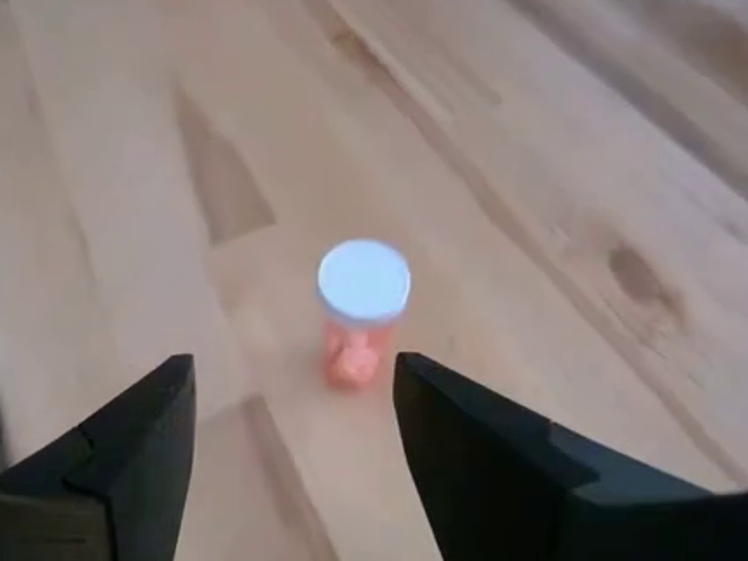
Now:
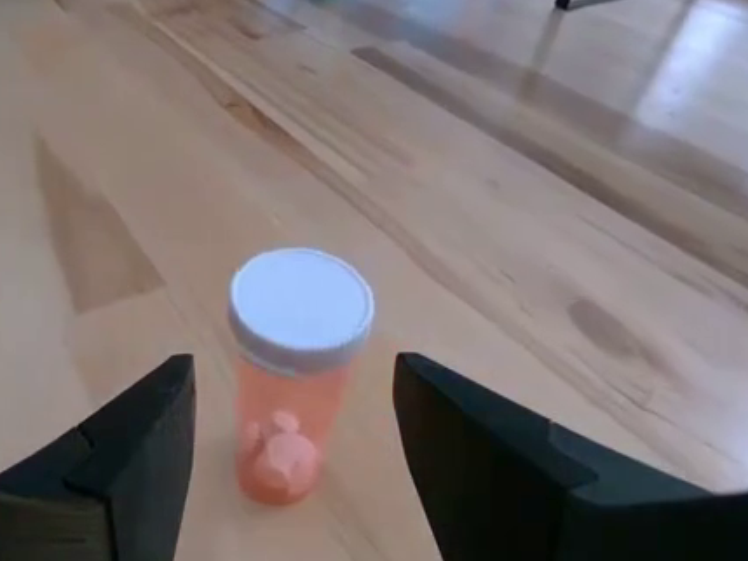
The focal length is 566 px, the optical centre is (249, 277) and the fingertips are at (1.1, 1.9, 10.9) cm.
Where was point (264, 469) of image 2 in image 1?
[340, 368]
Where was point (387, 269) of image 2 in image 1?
[456, 213]
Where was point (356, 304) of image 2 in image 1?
[398, 282]
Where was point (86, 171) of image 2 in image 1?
[215, 115]
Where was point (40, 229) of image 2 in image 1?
[183, 171]
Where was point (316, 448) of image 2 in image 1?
[377, 357]
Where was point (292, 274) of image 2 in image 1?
[359, 260]
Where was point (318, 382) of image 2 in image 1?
[371, 330]
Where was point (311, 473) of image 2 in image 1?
[372, 373]
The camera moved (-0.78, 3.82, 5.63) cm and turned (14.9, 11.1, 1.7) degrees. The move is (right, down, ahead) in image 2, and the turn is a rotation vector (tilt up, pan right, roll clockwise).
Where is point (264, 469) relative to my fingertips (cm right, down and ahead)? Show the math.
In image 1: (340, 368)
Lens distortion: small
With the camera's turn undone = (340, 368) rotated by (-14.9, -11.1, -1.7) degrees = (237, 526)
Parallax in y = 526 - 469 = 57 px
Pixels from centre = 526 - 277 = 249 px
Depth = (focal length * move down - pixels from centre * move ahead) / parallax = (566 * 3.82 - 249 * 5.63) / 57 = (2162.12 - 1401.87) / 57 = 760.25 / 57 = 13.3 cm
Right of the camera = (x - centre x) * depth / focal length = (264 - 249) * 13.3 / 566 = 0.4 cm
Down from the camera = (y - centre y) * depth / focal length = (469 - 277) * 13.3 / 566 = 4.5 cm
Offset = (right, down, depth) - fingertips = (0.4, 4.5, 13.3) - (1.1, 1.9, 10.9) = (-0.7, 2.6, 2.4) cm
Would the fingertips close on that exact spot? no
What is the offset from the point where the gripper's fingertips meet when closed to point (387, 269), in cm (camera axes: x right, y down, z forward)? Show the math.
In image 1: (456, 213)
Lens distortion: small
With the camera's turn undone = (456, 213) rotated by (-14.9, -11.1, -1.7) degrees = (339, 357)
Parallax in y = 357 - 269 = 88 px
Pixels from centre = 357 - 277 = 80 px
Depth = (focal length * move down - pixels from centre * move ahead) / parallax = (566 * 3.82 - 80 * 5.63) / 88 = (2162.12 - 450.4) / 88 = 1711.72 / 88 = 19.5 cm
Right of the camera = (x - centre x) * depth / focal length = (387 - 249) * 19.5 / 566 = 4.8 cm
Down from the camera = (y - centre y) * depth / focal length = (269 - 277) * 19.5 / 566 = -0.3 cm
Offset = (right, down, depth) - fingertips = (4.8, -0.3, 19.5) - (1.1, 1.9, 10.9) = (3.7, -2.2, 8.6) cm
Would the fingertips close on that exact spot? no
